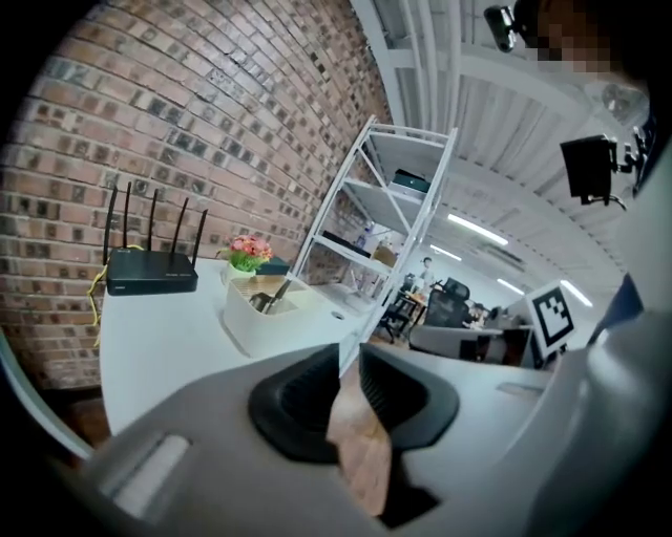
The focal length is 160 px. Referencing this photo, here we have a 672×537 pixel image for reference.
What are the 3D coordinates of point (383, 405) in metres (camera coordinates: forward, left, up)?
(0.071, -0.025, -0.078)

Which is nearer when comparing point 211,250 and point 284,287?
point 284,287

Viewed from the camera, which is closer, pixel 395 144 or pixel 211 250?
pixel 211 250

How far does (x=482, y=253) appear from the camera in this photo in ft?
12.31

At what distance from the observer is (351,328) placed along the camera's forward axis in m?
0.60

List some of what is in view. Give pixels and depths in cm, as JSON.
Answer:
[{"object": "container", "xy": [263, 320], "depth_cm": 24.9}]

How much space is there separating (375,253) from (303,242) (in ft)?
1.58

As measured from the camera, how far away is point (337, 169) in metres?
0.93

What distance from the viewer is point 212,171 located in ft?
1.37

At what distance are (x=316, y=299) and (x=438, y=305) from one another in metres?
1.42

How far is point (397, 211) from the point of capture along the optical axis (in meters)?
0.76

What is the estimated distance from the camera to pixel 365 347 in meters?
0.10

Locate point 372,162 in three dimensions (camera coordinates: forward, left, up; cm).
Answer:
(118.6, -27.6, 89.7)

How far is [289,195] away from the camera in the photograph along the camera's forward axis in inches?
29.66

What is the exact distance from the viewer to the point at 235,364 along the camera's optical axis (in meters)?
0.25

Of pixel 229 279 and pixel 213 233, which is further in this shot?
pixel 213 233

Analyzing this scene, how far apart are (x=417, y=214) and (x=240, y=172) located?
93.5cm

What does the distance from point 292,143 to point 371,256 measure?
31.97 inches
